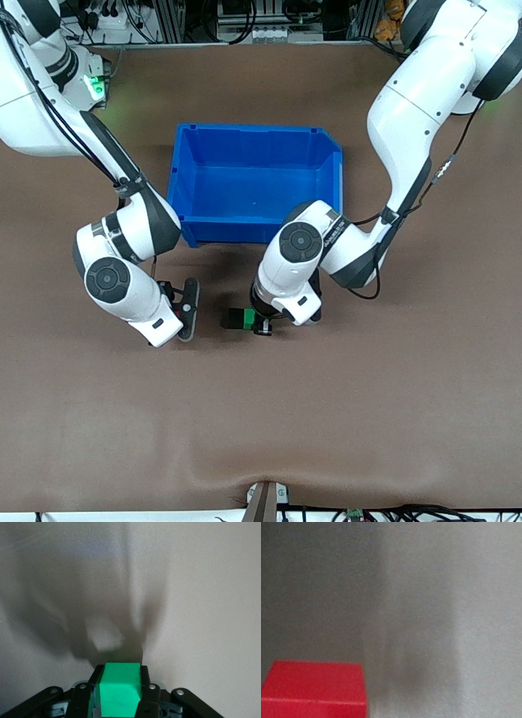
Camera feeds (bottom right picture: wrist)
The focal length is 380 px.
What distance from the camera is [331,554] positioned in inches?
6.43

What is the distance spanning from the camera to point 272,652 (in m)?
0.166

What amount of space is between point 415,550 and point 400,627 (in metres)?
0.034

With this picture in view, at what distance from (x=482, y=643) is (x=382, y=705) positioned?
0.052 metres

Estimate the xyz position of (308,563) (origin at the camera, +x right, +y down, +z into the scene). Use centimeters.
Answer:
(-3.7, -2.5, 16.3)

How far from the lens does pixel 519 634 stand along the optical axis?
0.174 metres

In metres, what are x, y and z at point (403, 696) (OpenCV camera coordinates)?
(0.005, 0.034, 0.173)

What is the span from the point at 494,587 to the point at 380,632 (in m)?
0.053

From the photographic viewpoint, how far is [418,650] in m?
0.171

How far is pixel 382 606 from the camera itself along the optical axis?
0.168 m

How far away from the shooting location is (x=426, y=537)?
0.544ft

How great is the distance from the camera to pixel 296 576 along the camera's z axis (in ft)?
0.535

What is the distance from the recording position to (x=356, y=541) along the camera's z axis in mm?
164

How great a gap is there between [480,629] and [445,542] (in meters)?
0.041

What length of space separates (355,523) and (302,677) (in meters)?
0.071

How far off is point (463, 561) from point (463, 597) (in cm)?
1.6

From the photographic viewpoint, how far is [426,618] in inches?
6.68

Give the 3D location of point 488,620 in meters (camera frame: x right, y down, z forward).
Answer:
(0.042, 0.000, 0.172)
